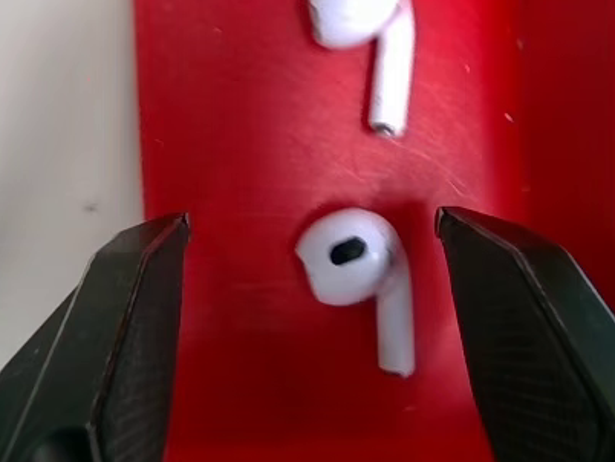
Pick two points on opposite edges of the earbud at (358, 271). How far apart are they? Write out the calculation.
Actual size ≈ 3.1 cm
Opposite edges: (334, 212), (400, 375)
Apparent size = √((400 - 334)² + (375 - 212)²) = 176 px
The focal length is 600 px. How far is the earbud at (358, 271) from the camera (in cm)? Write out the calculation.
Distance = focal length · actual size / apparent size = 600 · 3.1 / 176 = 10.6 cm
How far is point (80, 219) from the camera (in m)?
0.113
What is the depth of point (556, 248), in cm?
7.8
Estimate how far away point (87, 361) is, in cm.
6.2
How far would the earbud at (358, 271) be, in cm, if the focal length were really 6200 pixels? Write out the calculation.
Distance = focal length · actual size / apparent size = 6200 · 3.1 / 176 = 109.2 cm
